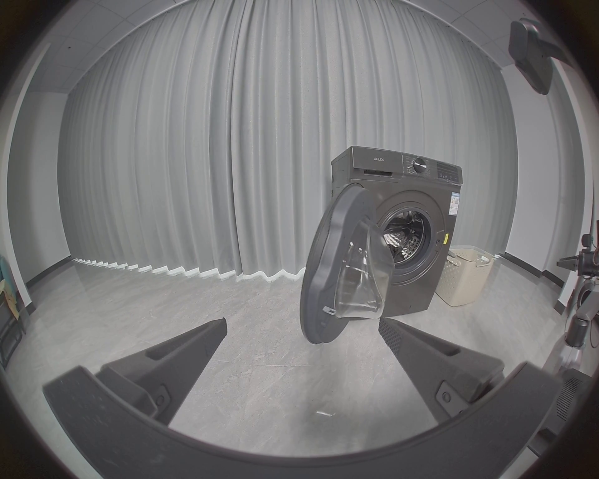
Taking 70 cm as the threshold, is pixel (236, 128) beyond it from the camera? Yes or no?
=> Yes.
How much distance lies between pixel (199, 188) and pixel (178, 203), point to point? Measure in cm. Leave out the unit.
=> 22.0
Give the depth of pixel (389, 104) relative to the camera. Measure in cm. Leave out the unit.
=> 86.8
Pixel (178, 203) vs pixel (386, 313), which is nearer the lens?
=> pixel (386, 313)
What's the spatial distance between pixel (386, 313) and pixel (389, 104)? Measure in cm. Leave out the unit.
=> 141.8
In this picture, how far from the camera is pixel (199, 188)? Measure in cm. Leave out the unit.
=> 104.1
What distance separates pixel (365, 102) from pixel (202, 175)? Measure in cm. Leave out the unit.
=> 128.1
How far back from the lens is pixel (202, 175)? Measure in cm. Leave out the unit.
=> 101.4
